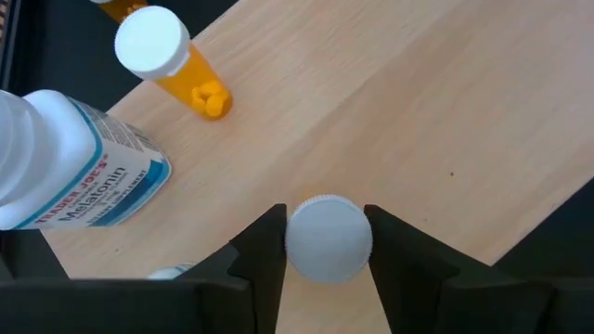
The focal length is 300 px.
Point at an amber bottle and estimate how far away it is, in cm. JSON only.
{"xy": [177, 65], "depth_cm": 11.0}
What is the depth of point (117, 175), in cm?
12.5
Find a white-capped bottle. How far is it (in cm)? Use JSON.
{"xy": [327, 237], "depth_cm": 8.8}
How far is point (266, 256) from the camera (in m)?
0.07
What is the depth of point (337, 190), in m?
0.15
